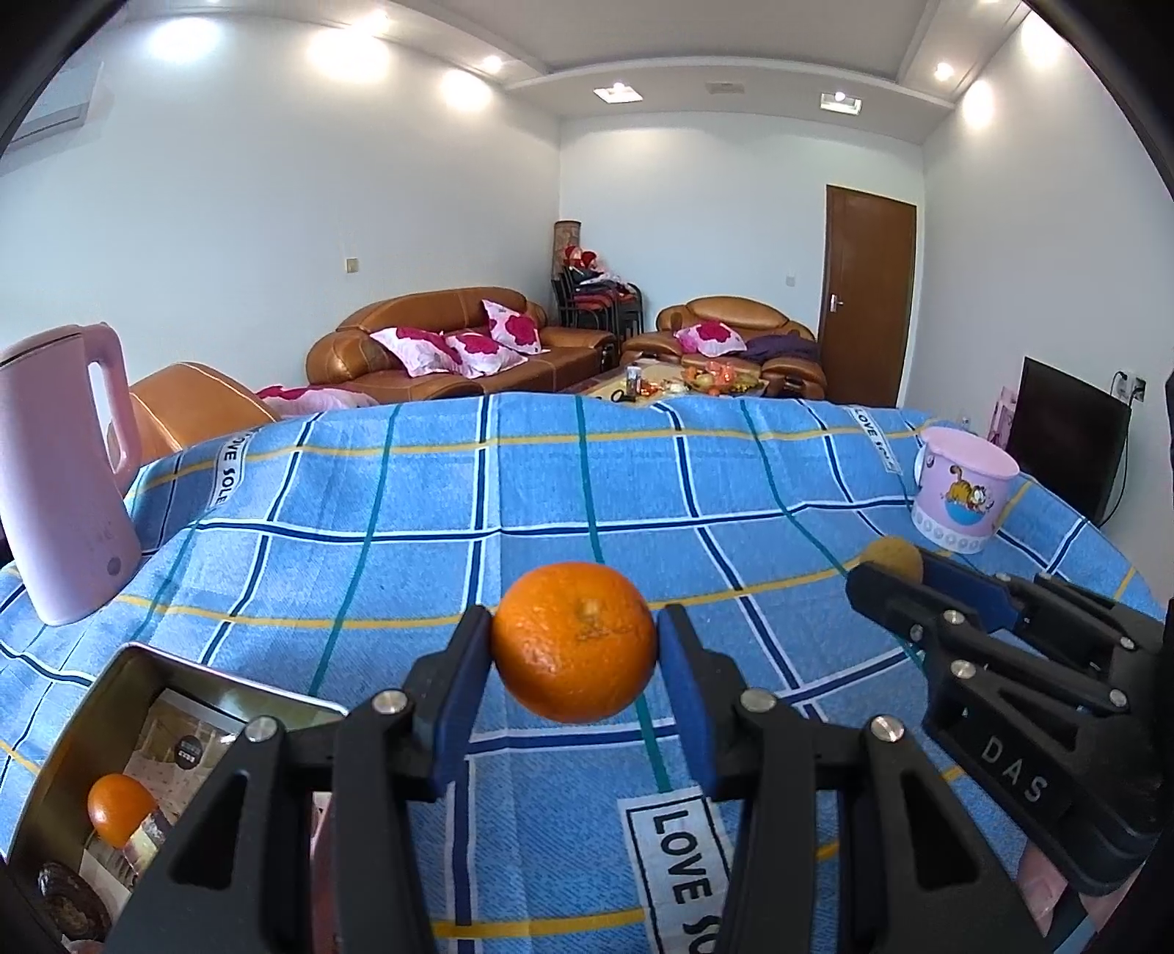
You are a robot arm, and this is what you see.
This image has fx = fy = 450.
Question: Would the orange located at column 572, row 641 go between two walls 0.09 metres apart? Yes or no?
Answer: Yes

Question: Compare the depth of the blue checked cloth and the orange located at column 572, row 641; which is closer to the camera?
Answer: The orange

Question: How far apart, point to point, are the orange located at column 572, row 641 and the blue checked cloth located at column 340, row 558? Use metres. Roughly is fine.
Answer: About 0.22 metres

